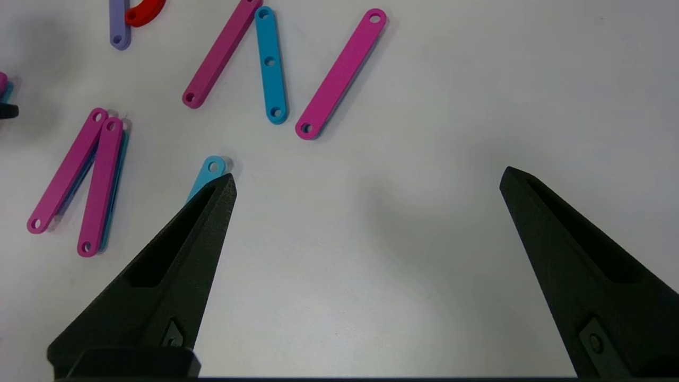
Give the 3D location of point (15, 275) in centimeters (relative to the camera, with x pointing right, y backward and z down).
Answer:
(-30.4, -31.9, 7.4)

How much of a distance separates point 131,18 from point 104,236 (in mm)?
221

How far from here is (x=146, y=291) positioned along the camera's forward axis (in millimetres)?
74

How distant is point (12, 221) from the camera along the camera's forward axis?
1.087 ft

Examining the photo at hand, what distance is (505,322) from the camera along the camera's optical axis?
24.1 cm

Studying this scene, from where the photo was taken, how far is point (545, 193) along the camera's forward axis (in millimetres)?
103

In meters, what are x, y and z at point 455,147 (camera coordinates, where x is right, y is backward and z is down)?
(0.090, -0.273, -0.038)

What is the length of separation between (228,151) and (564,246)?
0.275 meters

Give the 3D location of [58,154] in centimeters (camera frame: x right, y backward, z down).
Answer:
(-28.1, -33.9, -4.1)

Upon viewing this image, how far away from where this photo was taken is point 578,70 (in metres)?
0.269

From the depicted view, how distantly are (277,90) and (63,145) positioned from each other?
0.744ft

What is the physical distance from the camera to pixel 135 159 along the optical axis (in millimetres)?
322

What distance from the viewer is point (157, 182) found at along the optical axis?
313 millimetres

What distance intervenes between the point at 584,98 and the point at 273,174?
25.4 cm

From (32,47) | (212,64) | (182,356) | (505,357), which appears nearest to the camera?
(182,356)

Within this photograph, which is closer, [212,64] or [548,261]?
[548,261]

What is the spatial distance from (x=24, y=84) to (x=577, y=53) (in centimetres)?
53.3

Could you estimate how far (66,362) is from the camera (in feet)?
0.203

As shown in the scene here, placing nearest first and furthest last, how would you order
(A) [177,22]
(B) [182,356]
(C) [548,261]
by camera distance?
(B) [182,356]
(C) [548,261]
(A) [177,22]

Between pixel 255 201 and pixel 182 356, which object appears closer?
pixel 182 356

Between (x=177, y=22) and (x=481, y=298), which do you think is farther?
(x=177, y=22)

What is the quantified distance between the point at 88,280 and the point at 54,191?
0.295 ft

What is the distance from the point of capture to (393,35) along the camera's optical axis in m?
0.301
